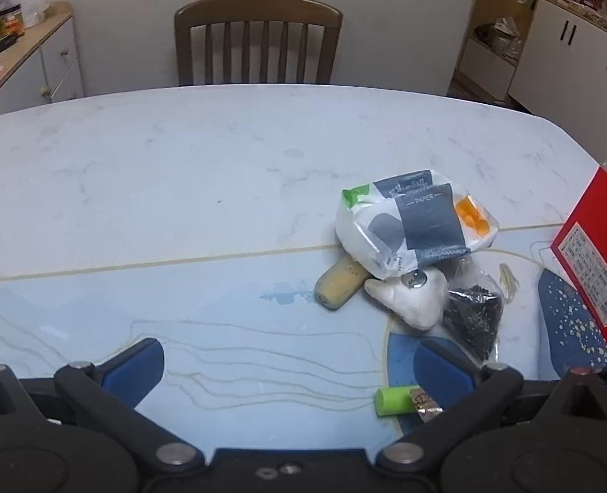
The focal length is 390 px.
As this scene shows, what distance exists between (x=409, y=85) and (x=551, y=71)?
1.44m

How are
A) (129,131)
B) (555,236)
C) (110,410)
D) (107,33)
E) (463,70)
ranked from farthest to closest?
(463,70) → (107,33) → (129,131) → (555,236) → (110,410)

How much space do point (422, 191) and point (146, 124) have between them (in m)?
0.32

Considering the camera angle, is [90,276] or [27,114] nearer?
[90,276]

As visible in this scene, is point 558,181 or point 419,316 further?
point 558,181

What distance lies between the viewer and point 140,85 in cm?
102.5

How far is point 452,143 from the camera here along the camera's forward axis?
17.86 inches

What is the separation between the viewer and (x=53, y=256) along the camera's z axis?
0.26 metres

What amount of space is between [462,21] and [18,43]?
4.420ft

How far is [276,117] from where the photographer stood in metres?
0.44

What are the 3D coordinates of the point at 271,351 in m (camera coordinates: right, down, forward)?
(-0.020, 0.066, 0.235)

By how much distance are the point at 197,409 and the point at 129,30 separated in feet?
3.53

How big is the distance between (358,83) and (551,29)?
1.71 m

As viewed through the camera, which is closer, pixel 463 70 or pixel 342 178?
pixel 342 178

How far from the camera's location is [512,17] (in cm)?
214.4

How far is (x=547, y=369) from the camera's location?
0.24 metres

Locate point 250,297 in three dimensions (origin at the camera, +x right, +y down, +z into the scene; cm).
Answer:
(-3.6, 3.5, 26.1)

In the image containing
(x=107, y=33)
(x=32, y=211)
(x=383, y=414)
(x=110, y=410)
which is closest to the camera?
(x=110, y=410)

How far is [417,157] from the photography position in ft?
1.36

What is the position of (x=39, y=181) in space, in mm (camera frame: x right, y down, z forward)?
(-265, -67, 318)

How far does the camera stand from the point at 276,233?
0.31 metres

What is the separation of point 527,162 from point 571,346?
0.959ft

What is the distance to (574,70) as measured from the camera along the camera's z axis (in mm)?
1711
